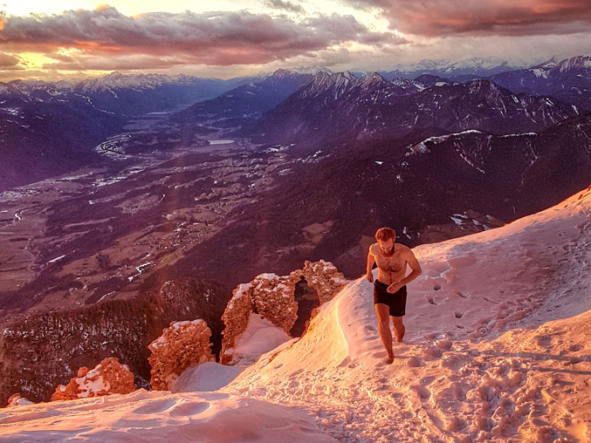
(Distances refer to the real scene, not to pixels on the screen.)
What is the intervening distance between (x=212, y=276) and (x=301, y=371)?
7016cm

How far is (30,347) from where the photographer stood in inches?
1278

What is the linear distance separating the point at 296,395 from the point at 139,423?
3703 millimetres

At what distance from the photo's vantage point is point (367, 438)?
5167mm

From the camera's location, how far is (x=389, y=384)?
6.79 m

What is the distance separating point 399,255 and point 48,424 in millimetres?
6098

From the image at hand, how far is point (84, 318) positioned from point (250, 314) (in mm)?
17756

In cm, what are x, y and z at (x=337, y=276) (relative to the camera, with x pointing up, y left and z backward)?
(-421, -320, -2715)

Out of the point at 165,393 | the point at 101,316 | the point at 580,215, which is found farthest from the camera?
the point at 101,316

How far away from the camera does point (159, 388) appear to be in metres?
22.9

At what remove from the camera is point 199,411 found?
5.57 meters

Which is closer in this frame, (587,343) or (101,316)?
(587,343)

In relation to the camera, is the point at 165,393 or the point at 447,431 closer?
the point at 447,431

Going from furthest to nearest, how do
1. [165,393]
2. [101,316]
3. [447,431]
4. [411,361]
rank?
[101,316], [165,393], [411,361], [447,431]

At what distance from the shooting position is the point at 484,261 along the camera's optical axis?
1180cm

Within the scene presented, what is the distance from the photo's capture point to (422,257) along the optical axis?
13814 millimetres

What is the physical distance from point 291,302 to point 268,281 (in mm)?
2505

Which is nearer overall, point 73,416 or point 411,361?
point 73,416

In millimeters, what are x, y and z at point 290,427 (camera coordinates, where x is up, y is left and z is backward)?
(-3027, 68, -5299)

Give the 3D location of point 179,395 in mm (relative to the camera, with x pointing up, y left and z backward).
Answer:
(-3382, 2235, -7121)

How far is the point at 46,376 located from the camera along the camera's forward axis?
31.1 m

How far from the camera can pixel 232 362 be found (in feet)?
79.4

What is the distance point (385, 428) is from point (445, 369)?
2.02 m
